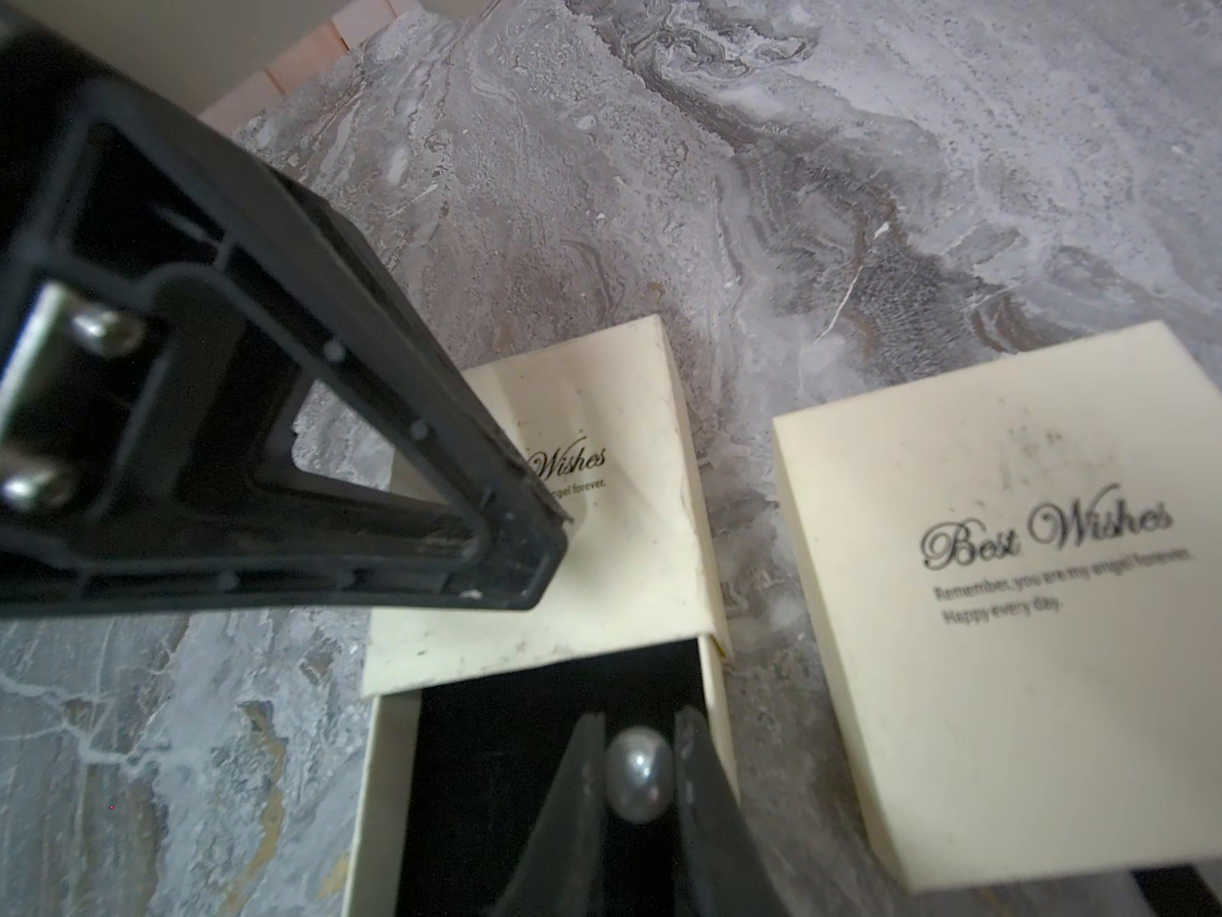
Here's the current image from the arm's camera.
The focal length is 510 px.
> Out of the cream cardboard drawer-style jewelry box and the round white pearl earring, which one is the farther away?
cream cardboard drawer-style jewelry box
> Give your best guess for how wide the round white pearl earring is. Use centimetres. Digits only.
1.0
